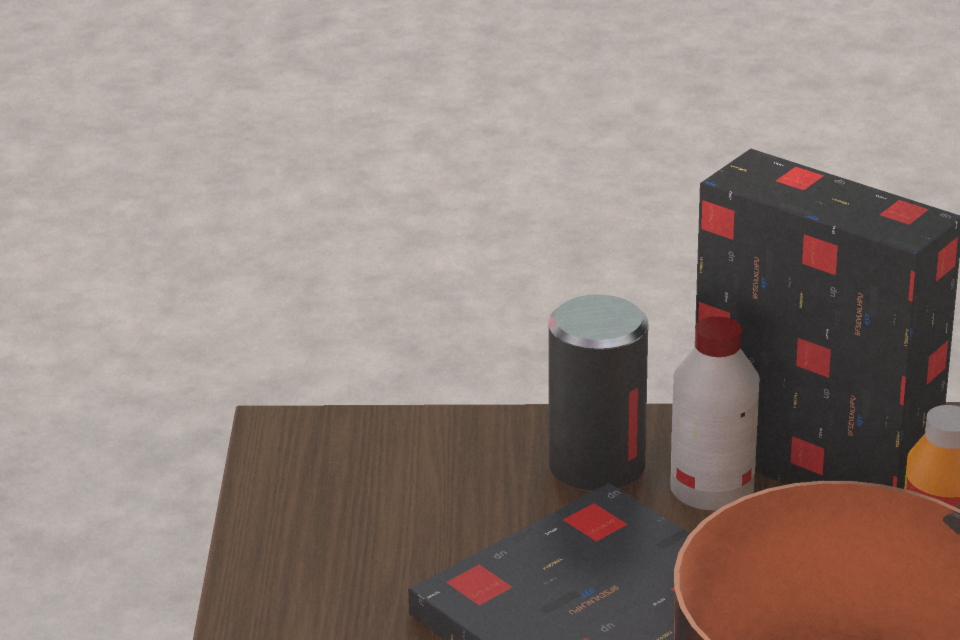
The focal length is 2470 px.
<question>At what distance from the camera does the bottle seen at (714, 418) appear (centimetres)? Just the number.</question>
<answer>161</answer>
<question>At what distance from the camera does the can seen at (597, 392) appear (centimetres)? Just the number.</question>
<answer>162</answer>
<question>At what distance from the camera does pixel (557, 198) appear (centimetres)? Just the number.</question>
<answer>379</answer>
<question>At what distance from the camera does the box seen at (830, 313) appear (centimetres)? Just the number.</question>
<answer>159</answer>
